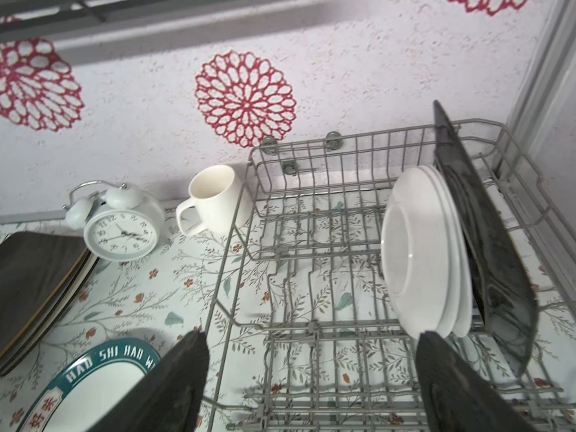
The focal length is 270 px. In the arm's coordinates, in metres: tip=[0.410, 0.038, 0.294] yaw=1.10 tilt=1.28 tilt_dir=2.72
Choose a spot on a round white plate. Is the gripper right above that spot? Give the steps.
Round white plate: pixel (461, 328)
Going straight down, the gripper lands: below the image
Offset right in the image ≈ 0.111 m
Offset up in the image ≈ 0.072 m
Image right, in the arm's axes = (cos(yaw), sin(yaw)) = (cos(1.10), sin(1.10)) = (0.454, 0.891)
Image up, in the arm's axes = (-sin(yaw), cos(yaw)) = (-0.891, 0.454)
Move = offset right × image right + offset up × image up = 0.111 × (0.454, 0.891) + 0.072 × (-0.891, 0.454) = (-0.014, 0.132) m
Target = tip + move = (0.410, 0.038) + (-0.014, 0.132) = (0.396, 0.170) m
Distance to move = √((-0.014)² + 0.132²) = 0.133 m
Lined up (within 0.02 m)? 0.133 ≥ 0.02, so no
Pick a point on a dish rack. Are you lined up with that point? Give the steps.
Dish rack: pixel (322, 324)
Going straight down, the gripper lands: below the image
Offset right in the image ≈ -0.034 m
Offset up in the image ≈ 0.124 m
Image right, in the arm's axes = (cos(yaw), sin(yaw)) = (cos(1.10), sin(1.10)) = (0.454, 0.891)
Image up, in the arm's axes = (-sin(yaw), cos(yaw)) = (-0.891, 0.454)
Move = offset right × image right + offset up × image up = -0.034 × (0.454, 0.891) + 0.124 × (-0.891, 0.454) = (-0.126, 0.026) m
Target = tip + move = (0.410, 0.038) + (-0.126, 0.026) = (0.284, 0.064) m
Distance to move = √((-0.126)² + 0.026²) = 0.129 m
Lined up (within 0.02 m)? 0.129 ≥ 0.02, so no
